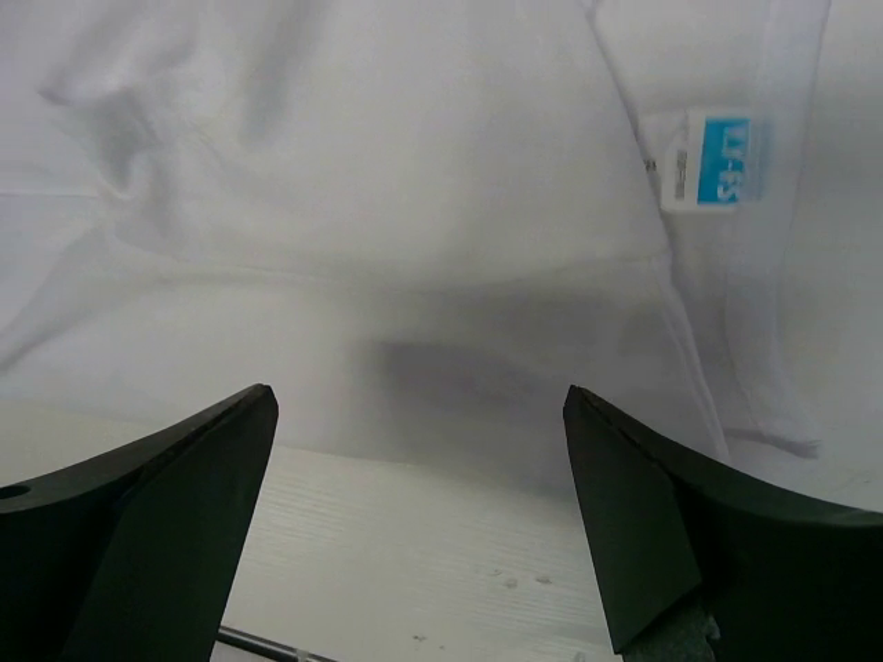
[request] Along the gripper's axis, how far is the white t-shirt at (x=345, y=138) ahead of the jaws? Use mm.
[reply] 66
[request] How far is it from the fingertips to the small blue neck label at (x=708, y=162)? Use mm.
[reply] 96
[request] Where does the white t-shirt at (x=345, y=138) sit laterally compared with the fingertips? Use mm. Positive means left.
[reply] 23
